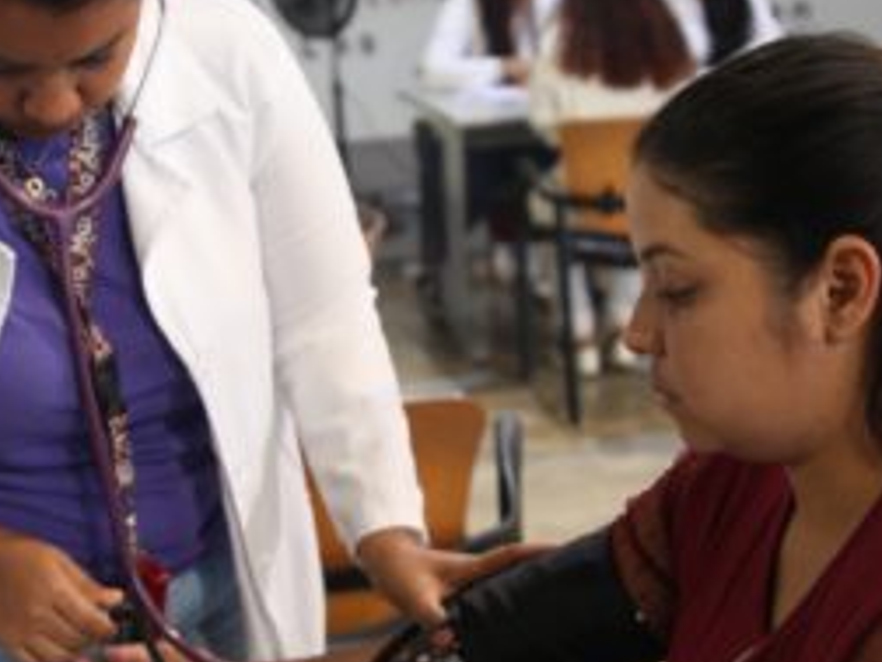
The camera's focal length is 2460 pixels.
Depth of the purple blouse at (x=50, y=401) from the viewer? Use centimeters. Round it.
181 cm

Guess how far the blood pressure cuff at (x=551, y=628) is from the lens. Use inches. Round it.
66 in

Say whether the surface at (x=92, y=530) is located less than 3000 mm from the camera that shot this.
Yes

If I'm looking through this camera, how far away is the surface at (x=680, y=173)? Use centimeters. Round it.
139 cm

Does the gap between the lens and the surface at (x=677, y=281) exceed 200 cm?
No

